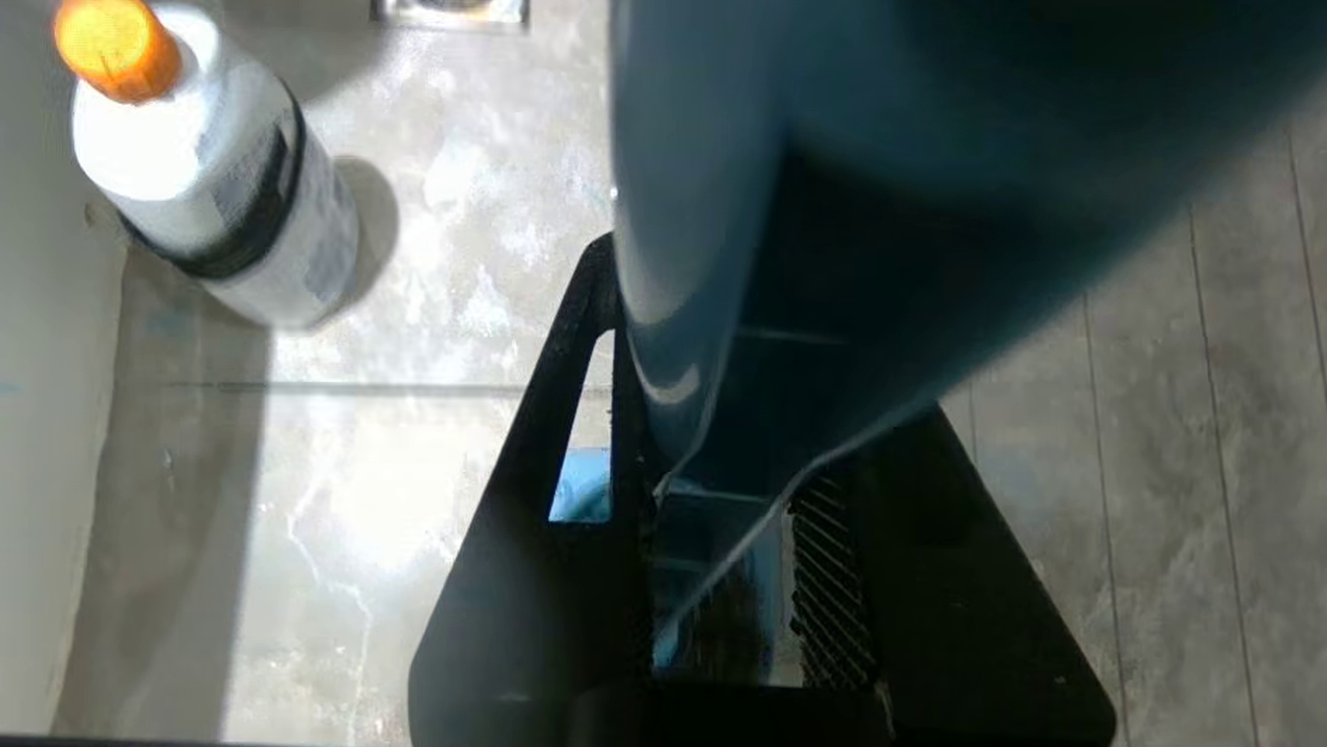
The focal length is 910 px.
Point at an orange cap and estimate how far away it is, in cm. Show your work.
Location: (115, 45)
Endpoints: (82, 77), (150, 10)
Size in pixels = sqrt((150 - 82)^2 + (77 - 10)^2) = 95 px
Real size: about 3.0 cm
Distance = focal length * real size / size in pixels = 910 * 3.0 / 95 = 28.7 cm
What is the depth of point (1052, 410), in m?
0.56
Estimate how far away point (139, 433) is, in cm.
50.8
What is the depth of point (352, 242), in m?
0.52
